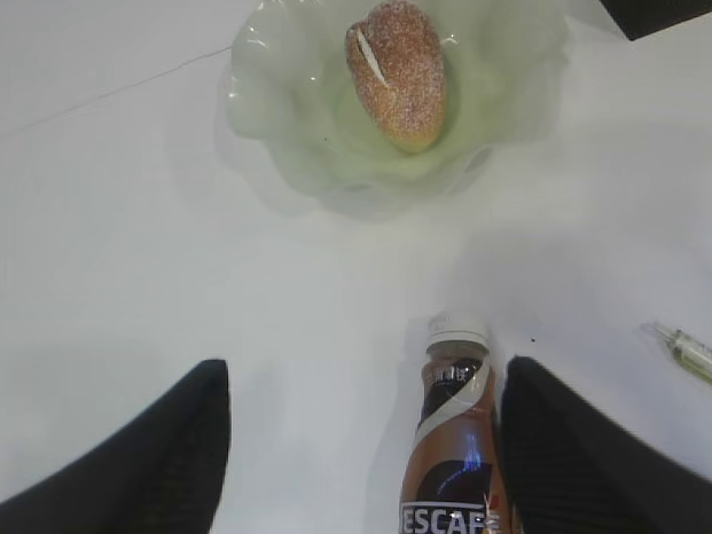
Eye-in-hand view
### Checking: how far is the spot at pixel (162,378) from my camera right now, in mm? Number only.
358

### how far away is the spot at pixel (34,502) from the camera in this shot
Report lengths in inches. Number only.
2.7

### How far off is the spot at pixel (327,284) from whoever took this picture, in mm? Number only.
361

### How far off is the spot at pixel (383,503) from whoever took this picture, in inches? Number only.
11.9

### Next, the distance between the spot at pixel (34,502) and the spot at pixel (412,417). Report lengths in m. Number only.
0.264

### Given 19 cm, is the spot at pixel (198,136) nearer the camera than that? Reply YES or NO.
NO

